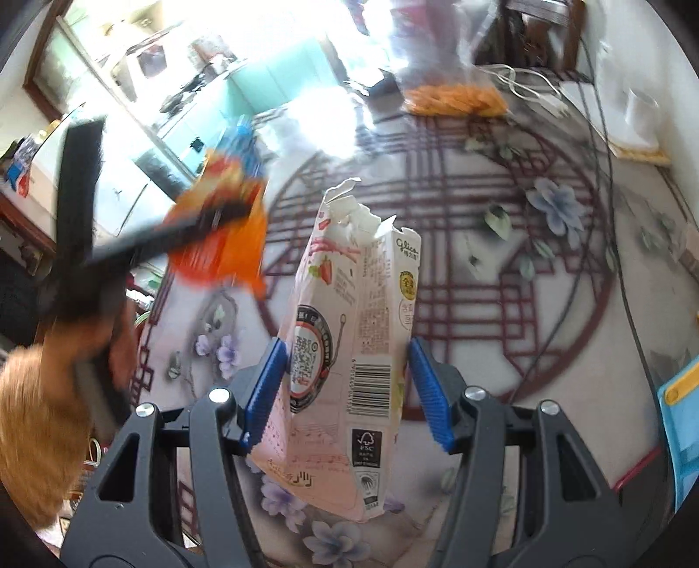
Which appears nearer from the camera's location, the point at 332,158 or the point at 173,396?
the point at 173,396

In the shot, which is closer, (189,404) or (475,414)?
(475,414)

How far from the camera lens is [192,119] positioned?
1703 mm

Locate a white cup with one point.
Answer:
(638, 118)

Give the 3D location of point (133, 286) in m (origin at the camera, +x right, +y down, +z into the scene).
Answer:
(-1.551, 0.094, 1.485)

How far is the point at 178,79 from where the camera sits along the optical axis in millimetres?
1850

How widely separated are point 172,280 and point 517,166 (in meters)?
0.54

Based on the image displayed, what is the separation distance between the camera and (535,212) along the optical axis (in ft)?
0.73

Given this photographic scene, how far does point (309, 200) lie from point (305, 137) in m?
0.19

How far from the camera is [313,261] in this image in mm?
120

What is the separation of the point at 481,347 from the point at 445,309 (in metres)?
0.04

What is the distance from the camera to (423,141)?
330 millimetres

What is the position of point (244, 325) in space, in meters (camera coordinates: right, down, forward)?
(-0.117, 0.059, 0.286)

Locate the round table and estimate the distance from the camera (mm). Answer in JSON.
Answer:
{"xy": [481, 210], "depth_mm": 248}

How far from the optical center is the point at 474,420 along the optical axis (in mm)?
66

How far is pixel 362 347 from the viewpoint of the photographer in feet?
0.38

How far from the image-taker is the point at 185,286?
0.37 metres

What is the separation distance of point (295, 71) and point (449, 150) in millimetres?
2526

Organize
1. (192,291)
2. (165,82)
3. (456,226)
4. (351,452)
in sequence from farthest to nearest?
1. (165,82)
2. (192,291)
3. (456,226)
4. (351,452)
